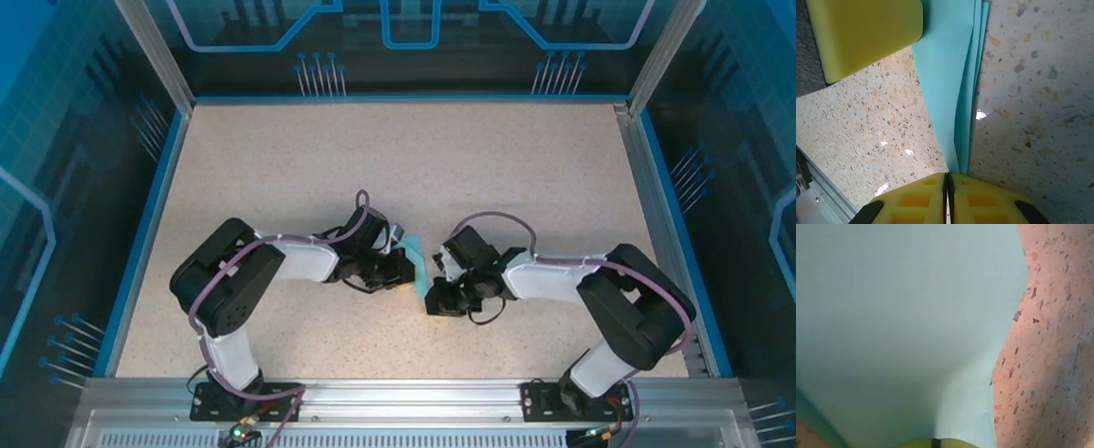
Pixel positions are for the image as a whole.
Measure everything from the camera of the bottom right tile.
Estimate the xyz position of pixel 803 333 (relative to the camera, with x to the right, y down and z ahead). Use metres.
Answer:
(-0.024, 0.000, 0.063)

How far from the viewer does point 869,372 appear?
0.07 m

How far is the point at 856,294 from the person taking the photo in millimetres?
68

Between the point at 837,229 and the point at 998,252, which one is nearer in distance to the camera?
the point at 837,229

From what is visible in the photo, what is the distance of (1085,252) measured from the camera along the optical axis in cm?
13.0

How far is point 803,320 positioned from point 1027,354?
78 mm

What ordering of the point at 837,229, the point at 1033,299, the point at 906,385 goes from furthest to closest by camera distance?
the point at 1033,299
the point at 906,385
the point at 837,229

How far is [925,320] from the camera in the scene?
0.08 metres

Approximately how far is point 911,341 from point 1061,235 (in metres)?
0.06

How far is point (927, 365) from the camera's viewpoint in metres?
0.09

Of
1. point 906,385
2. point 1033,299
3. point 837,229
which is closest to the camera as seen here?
point 837,229

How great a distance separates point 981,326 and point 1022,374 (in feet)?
0.10

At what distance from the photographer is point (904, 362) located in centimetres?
8.1

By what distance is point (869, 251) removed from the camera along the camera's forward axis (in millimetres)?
68

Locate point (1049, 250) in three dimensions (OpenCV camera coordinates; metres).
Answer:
(0.032, -0.026, 0.112)

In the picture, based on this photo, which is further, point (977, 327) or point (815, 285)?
point (977, 327)

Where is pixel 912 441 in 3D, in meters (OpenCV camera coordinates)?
(-0.008, 0.024, 0.087)

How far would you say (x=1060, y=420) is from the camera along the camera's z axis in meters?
0.16

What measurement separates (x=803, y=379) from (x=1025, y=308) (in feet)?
0.23

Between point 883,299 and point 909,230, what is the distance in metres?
0.01

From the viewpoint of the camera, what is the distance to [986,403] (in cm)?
11.1

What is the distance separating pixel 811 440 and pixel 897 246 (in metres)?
0.04

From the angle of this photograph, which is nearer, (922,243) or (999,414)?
(922,243)
